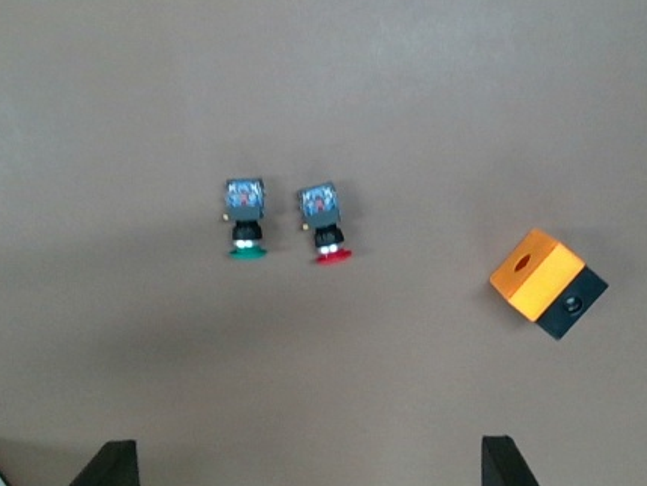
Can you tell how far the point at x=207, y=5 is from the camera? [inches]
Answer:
Roughly 21.6 in from the viewpoint.
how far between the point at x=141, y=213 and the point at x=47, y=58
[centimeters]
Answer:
Best guess: 17.1 cm.
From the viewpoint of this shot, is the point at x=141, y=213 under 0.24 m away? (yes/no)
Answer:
no
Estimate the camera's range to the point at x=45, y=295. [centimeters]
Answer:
I'd estimate 61.9 cm.
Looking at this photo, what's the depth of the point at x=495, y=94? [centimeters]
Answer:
I'd estimate 55.9 cm.
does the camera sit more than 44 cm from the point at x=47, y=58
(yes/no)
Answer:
yes
